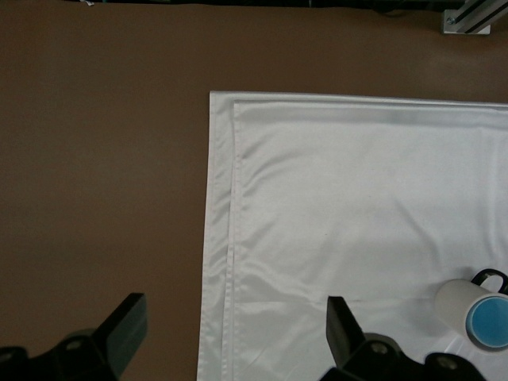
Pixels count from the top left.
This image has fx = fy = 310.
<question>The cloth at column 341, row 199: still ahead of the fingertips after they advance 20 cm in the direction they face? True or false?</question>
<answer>true</answer>
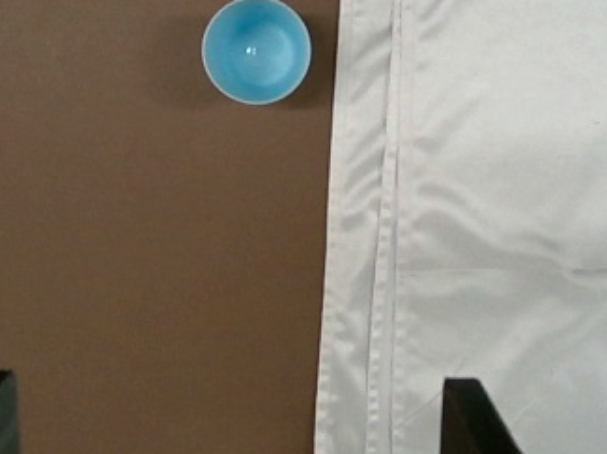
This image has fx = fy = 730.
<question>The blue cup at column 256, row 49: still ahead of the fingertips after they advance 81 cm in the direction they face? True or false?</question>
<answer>false</answer>
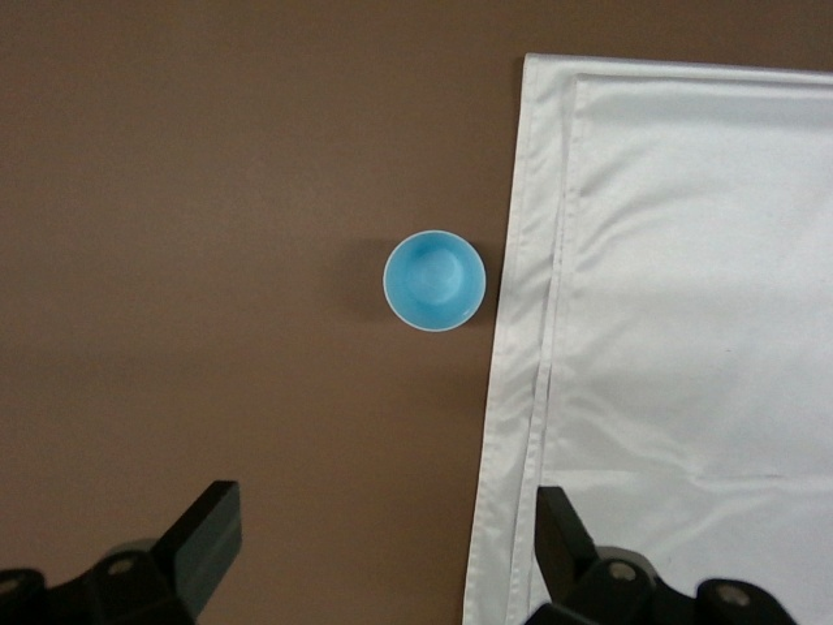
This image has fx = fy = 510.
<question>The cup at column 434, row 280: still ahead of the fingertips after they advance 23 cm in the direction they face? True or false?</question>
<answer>true</answer>
